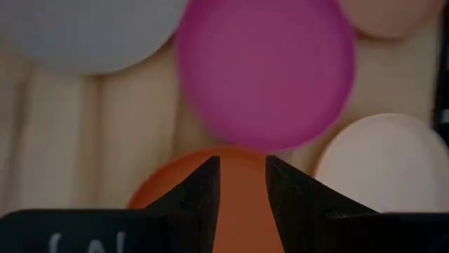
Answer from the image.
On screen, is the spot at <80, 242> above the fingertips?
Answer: No.
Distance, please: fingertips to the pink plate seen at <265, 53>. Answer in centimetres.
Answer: It's 18.7 centimetres.
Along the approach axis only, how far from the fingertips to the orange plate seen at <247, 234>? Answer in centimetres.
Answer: Estimated 10.3 centimetres.
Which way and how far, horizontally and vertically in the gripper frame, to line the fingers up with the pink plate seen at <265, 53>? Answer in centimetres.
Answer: Go 3.4 centimetres right and 4.7 centimetres up.
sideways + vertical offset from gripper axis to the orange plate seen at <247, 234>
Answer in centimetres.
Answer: Shift 1.3 centimetres right and 14.3 centimetres down.
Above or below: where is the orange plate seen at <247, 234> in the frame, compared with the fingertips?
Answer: The orange plate seen at <247, 234> appears below the fingertips in the frame.
